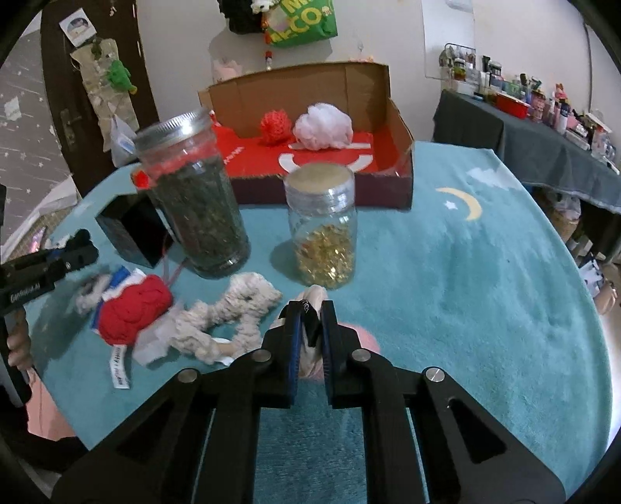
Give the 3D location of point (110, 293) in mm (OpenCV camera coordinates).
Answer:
(-173, 40, 153)

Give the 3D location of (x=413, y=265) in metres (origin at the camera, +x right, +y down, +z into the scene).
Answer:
(0.082, 0.014, 0.173)

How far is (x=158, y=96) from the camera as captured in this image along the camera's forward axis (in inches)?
47.19

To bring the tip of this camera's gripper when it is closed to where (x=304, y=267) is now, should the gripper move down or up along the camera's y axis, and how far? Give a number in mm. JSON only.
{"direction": "up", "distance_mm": 23}

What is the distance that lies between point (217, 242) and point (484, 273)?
211mm

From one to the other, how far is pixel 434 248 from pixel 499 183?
205 mm

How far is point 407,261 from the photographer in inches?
6.98

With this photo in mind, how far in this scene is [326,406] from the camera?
0.108 metres

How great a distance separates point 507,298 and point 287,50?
1368mm

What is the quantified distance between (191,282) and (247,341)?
88 millimetres

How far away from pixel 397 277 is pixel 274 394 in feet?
0.433

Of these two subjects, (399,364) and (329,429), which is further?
(399,364)

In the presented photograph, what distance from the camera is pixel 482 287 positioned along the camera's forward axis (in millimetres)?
146

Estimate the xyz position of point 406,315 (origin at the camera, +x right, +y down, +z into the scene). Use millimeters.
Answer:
(64, 45, 143)

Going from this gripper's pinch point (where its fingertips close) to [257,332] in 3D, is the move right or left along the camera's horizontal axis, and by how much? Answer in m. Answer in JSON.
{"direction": "left", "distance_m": 0.032}

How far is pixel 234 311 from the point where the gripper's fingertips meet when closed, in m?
0.050

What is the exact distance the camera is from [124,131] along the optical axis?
94.8 centimetres

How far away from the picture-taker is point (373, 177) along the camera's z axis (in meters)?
0.198

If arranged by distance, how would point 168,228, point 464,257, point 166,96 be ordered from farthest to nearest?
point 166,96 > point 168,228 > point 464,257

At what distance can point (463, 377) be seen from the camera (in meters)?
0.104

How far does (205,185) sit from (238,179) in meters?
0.088

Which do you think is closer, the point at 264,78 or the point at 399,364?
the point at 399,364

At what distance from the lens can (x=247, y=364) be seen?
69 millimetres

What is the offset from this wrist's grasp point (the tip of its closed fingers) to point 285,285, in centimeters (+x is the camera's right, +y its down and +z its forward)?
(-1.8, -0.9, 4.6)

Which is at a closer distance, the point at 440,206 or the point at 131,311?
the point at 131,311

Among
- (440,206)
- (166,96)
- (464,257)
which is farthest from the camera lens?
(166,96)

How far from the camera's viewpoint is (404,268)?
0.567ft
